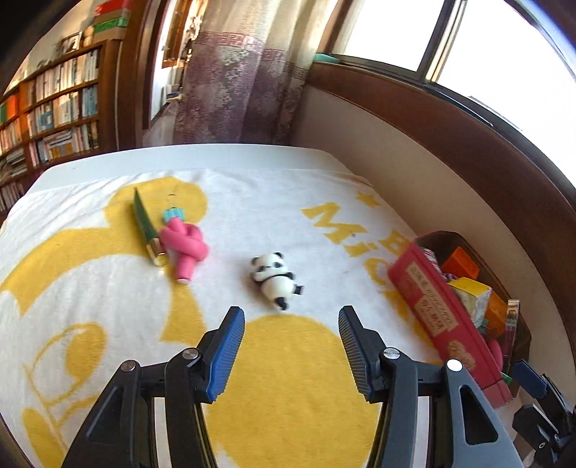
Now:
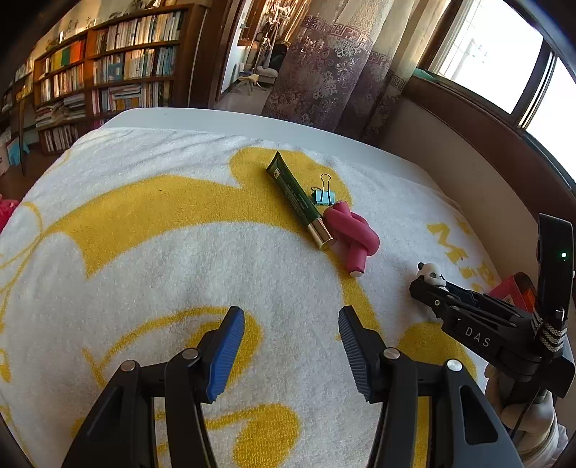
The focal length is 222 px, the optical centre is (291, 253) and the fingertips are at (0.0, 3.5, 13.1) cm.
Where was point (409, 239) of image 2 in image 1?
[269, 231]
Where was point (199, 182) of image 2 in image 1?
[82, 231]
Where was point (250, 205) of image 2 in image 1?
[112, 240]
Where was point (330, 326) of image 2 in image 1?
[156, 330]
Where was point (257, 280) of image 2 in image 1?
[107, 300]
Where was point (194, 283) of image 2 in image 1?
[72, 309]
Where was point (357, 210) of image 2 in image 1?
[208, 218]
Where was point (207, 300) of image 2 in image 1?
[78, 319]
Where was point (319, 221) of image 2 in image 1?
[155, 241]
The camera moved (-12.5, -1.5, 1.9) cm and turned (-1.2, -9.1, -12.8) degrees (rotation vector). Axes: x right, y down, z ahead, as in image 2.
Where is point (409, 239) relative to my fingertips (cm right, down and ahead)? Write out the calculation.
In image 1: (269, 231)
Lens distortion: too large to triangulate
Depth: about 24.9 cm
Right of the camera: about 14.8 cm
Down from the camera: about -1.8 cm
Offset = (right, down, depth) - fingertips = (14.8, -1.8, 24.9) - (0.0, 3.5, 13.1) = (14.8, -5.3, 11.8) cm
Between the fingers? no
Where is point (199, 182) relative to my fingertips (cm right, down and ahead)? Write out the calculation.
In image 1: (82, 231)
Lens distortion: too large to triangulate
Depth: about 20.3 cm
Right of the camera: about -9.3 cm
Down from the camera: about -7.2 cm
Offset = (right, down, depth) - fingertips = (-9.3, -7.2, 20.3) - (0.0, 3.5, 13.1) = (-9.3, -10.7, 7.2) cm
Between the fingers? no
